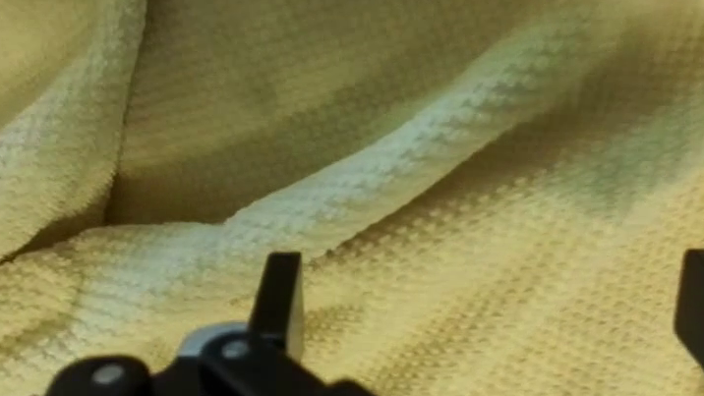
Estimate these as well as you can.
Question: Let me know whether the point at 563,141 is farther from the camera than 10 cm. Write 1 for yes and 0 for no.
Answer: 1

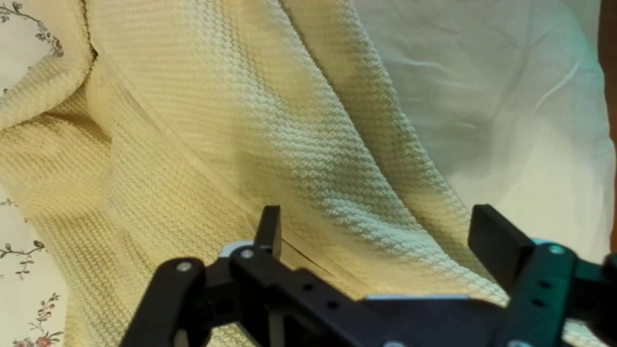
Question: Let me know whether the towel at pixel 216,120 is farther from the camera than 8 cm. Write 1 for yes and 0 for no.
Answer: 1

